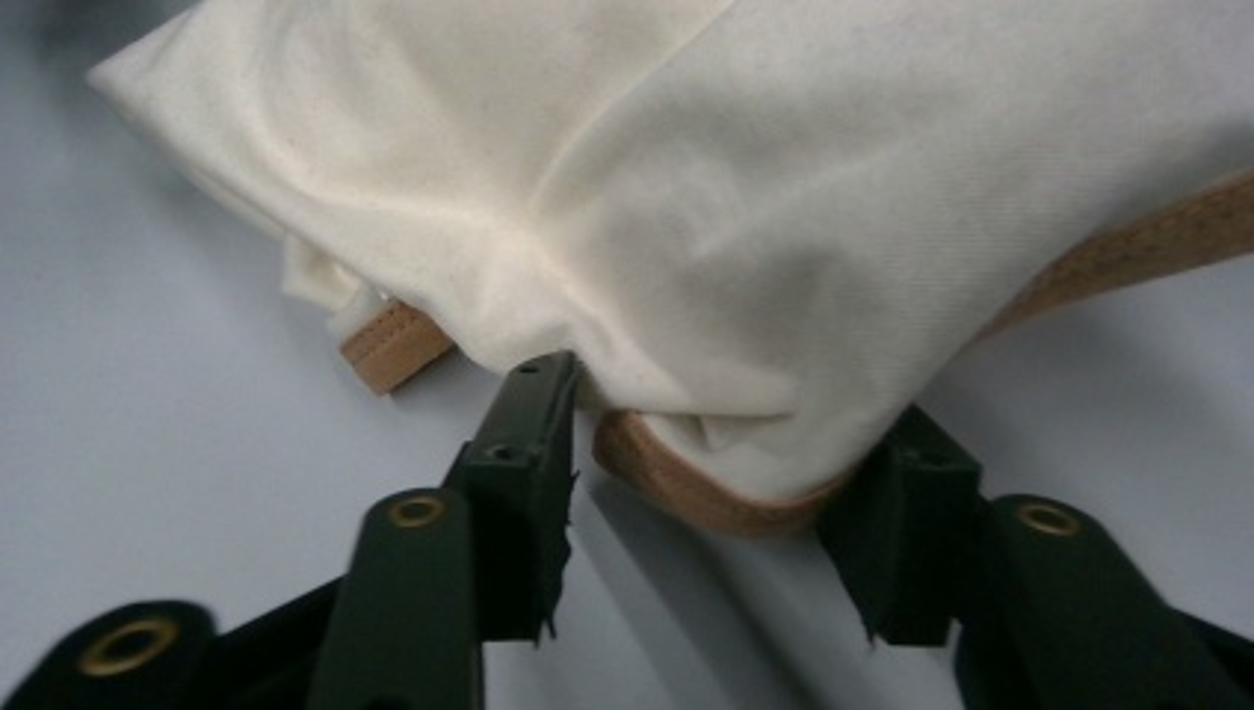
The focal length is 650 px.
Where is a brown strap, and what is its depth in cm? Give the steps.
Location: (403, 341)
Opposite edges: (375, 320), (415, 371)
Span in pixels = sqrt((415 - 375)^2 + (371 - 320)^2) = 65 px
True span ≈ 1.2 cm
Depth = focal length * true span / span in pixels = 650 * 1.2 / 65 = 12.0 cm
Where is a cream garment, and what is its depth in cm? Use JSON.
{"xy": [743, 196], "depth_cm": 8.3}
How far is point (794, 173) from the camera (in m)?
0.079
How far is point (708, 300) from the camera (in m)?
0.086
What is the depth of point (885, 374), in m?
0.069
